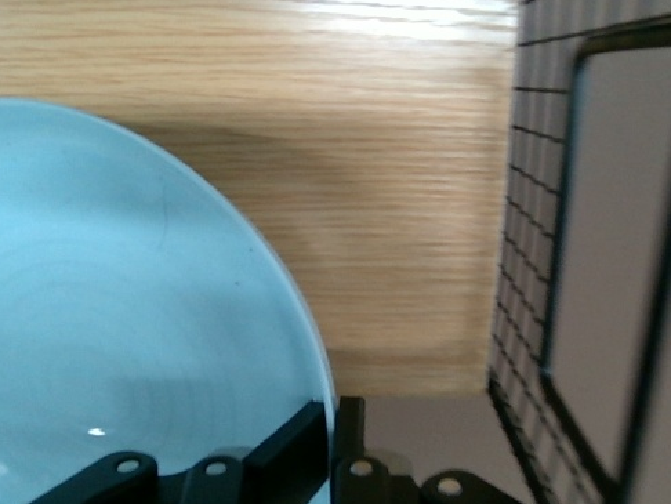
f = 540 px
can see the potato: N
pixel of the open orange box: no open orange box visible
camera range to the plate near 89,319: 179 millimetres
